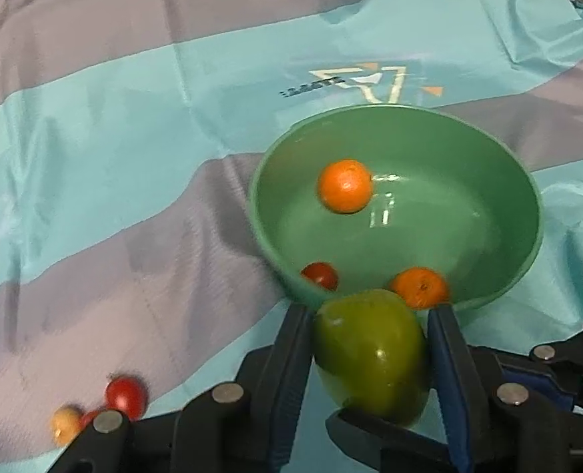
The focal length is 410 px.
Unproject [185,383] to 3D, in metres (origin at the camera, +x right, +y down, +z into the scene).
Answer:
(-0.076, 0.099, 0.261)

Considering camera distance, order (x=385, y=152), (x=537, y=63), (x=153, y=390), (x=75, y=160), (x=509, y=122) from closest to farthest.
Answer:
(x=153, y=390) < (x=385, y=152) < (x=75, y=160) < (x=509, y=122) < (x=537, y=63)

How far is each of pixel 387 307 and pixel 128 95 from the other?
0.45m

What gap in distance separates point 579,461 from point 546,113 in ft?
1.83

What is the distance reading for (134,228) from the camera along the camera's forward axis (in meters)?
0.35

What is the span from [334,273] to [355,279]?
0.062 ft

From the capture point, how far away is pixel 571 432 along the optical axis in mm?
60

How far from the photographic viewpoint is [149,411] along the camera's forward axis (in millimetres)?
251

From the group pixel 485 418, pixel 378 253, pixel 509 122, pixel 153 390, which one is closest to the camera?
pixel 485 418

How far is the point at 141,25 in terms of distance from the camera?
450mm

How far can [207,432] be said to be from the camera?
70mm

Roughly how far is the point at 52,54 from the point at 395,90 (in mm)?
446

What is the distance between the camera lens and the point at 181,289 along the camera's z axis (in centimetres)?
29.0

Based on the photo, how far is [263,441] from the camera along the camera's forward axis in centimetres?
7.3

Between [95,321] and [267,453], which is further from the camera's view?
[95,321]

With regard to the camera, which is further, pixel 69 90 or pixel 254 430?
pixel 69 90

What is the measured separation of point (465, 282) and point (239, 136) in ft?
0.89

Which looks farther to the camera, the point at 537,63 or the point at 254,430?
the point at 537,63

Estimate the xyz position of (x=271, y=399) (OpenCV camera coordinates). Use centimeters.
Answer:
(-0.5, 3.4, 8.2)

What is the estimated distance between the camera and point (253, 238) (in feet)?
1.02

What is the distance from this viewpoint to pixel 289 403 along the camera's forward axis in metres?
0.09

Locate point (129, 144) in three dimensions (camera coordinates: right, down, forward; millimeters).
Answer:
(-186, -99, 429)

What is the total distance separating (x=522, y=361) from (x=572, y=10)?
67.8cm
